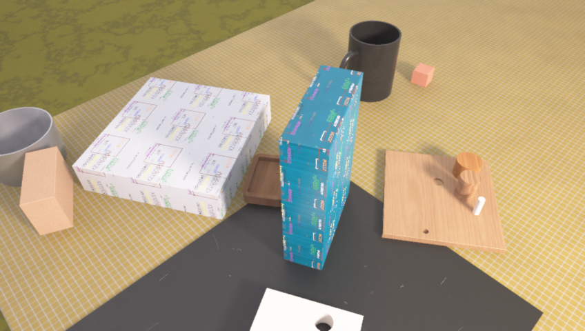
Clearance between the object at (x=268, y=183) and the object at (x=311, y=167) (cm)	2.9cm
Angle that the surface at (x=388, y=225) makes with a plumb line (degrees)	90°
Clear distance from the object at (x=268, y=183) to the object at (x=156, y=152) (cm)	0.8cm
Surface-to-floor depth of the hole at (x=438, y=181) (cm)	0.3cm
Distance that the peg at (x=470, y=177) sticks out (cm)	3.5cm
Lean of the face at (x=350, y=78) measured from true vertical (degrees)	90°
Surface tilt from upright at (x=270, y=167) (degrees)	90°
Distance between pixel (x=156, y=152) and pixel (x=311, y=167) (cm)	28.4cm
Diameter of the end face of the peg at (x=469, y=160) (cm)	3.4cm
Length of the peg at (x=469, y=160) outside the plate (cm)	2.6cm
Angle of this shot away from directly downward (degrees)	45°
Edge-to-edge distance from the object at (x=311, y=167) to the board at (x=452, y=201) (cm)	4.8cm
